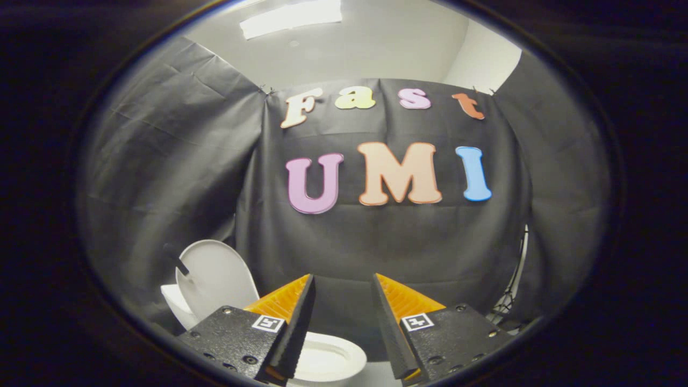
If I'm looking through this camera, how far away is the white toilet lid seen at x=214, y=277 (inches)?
15 in.
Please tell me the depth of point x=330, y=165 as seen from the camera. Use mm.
787 mm.
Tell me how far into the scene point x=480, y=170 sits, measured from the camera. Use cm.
62 cm.
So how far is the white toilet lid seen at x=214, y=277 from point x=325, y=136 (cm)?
88 cm.
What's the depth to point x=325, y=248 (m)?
0.70 m.
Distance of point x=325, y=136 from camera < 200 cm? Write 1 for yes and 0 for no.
1
